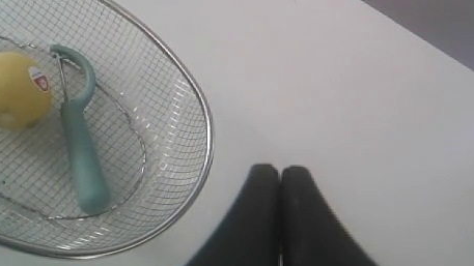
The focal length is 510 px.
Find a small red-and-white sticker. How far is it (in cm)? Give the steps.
Location: (39, 79)
Edges: (29, 67), (48, 88)
Size in pixels = sqrt((48 - 29)**2 + (88 - 67)**2) = 28 px
True size ~ 2.2 cm
Distance from the camera = focal length * true size / size in pixels = 510 * 2.2 / 28 = 40.1 cm
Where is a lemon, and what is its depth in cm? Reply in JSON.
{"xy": [9, 92], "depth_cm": 40.2}
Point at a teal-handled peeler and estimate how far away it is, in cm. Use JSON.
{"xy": [92, 188], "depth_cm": 42.0}
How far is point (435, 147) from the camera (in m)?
0.60
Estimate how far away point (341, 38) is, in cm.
65.6
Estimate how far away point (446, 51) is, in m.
1.26
